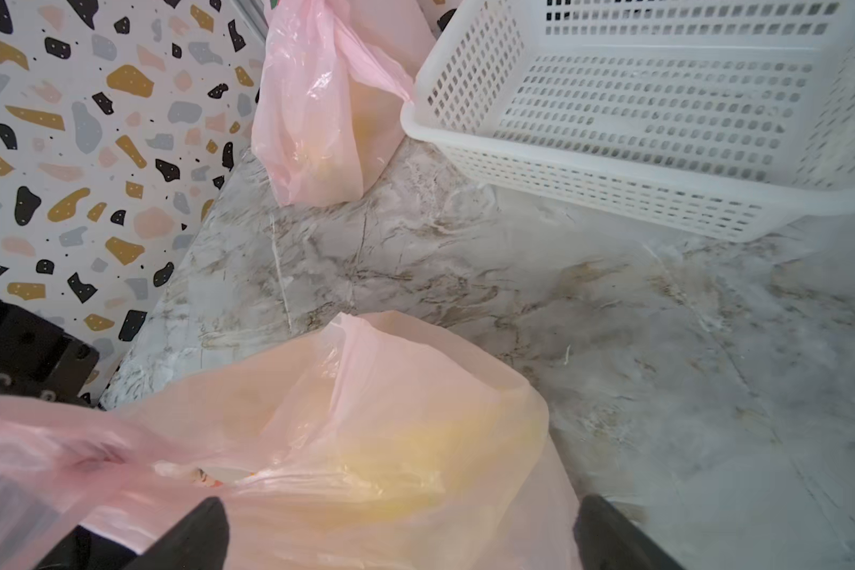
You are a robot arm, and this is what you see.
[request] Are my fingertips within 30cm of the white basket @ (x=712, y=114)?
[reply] no
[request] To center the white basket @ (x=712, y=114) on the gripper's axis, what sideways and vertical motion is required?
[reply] 28.6cm to the right, then 9.2cm up
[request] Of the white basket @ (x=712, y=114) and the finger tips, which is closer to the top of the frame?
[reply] the white basket @ (x=712, y=114)
